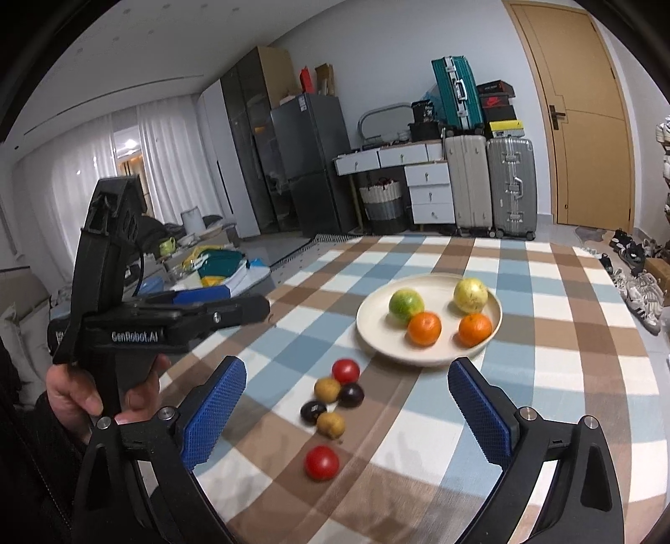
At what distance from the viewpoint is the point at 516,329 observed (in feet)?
0.933

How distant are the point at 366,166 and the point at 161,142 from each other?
287.2 cm

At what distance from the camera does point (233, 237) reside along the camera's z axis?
188.4cm

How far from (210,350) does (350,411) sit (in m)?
0.282

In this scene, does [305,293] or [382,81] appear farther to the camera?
[382,81]

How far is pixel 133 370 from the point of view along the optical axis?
0.129 metres

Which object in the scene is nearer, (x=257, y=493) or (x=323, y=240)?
(x=257, y=493)

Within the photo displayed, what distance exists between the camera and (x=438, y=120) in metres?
1.578

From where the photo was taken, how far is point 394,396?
250 mm

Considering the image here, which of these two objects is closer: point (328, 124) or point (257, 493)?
point (257, 493)

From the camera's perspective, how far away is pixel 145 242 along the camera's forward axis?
1467 millimetres

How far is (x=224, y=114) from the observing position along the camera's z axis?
96.16 inches

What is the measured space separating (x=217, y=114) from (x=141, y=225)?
2093 millimetres

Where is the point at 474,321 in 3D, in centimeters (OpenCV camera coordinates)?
(14.7, 3.6, 26.9)

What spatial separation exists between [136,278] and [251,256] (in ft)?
5.611

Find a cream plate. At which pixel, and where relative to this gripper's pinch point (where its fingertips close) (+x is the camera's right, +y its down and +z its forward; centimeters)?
[376, 323], offset (4.1, 1.1, 23.6)

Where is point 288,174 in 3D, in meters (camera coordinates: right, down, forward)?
(-0.601, -1.183, 2.389)

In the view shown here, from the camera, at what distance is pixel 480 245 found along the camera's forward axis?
1.767 ft
